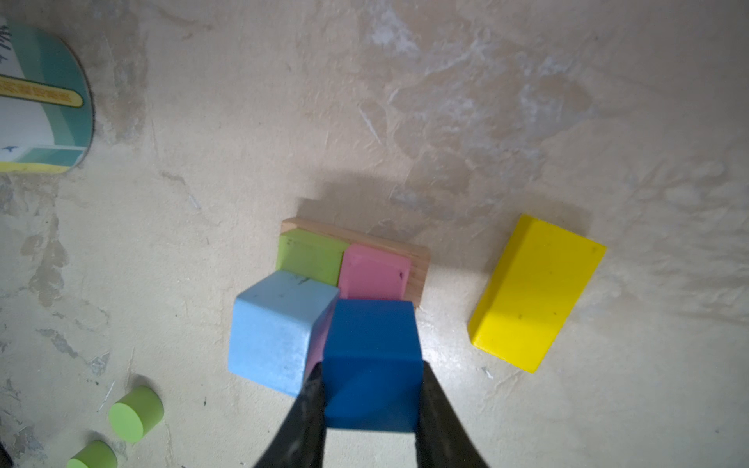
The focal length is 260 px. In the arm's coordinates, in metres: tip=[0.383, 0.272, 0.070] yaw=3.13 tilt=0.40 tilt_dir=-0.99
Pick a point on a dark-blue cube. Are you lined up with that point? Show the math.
Dark-blue cube: pixel (370, 356)
Where the gripper would land: (367, 381)
Gap right in the image ≈ 0.004 m
Gap up in the image ≈ 0.017 m
Image right, in the arm's axes = (cos(yaw), sin(yaw)) = (cos(3.13), sin(3.13)) = (-1.000, 0.012)
Image up, in the arm's axes = (-sin(yaw), cos(yaw)) = (-0.012, -1.000)
Move = gap right × image right + gap up × image up = 0.004 × (-1.000, 0.012) + 0.017 × (-0.012, -1.000) = (-0.004, -0.017) m
New position = tip + move = (0.383, 0.272) + (-0.004, -0.017) = (0.379, 0.255) m
Distance to move = √((-0.004)² + (-0.017)²) = 0.017 m
Lined up (within 0.02 m)? 0.017 < 0.02, so yes
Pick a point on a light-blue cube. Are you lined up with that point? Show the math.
Light-blue cube: pixel (279, 329)
Where the gripper would land: (367, 381)
Gap right in the image ≈ -0.029 m
Gap up in the image ≈ 0.020 m
Image right, in the arm's axes = (cos(yaw), sin(yaw)) = (cos(3.13), sin(3.13)) = (-1.000, 0.012)
Image up, in the arm's axes = (-sin(yaw), cos(yaw)) = (-0.012, -1.000)
Move = gap right × image right + gap up × image up = -0.029 × (-1.000, 0.012) + 0.020 × (-0.012, -1.000) = (0.029, -0.020) m
New position = tip + move = (0.383, 0.272) + (0.029, -0.020) = (0.412, 0.252) m
Distance to move = √(0.029² + (-0.020)²) = 0.035 m
Lined up (within 0.02 m)? 0.035 ≥ 0.02, so no
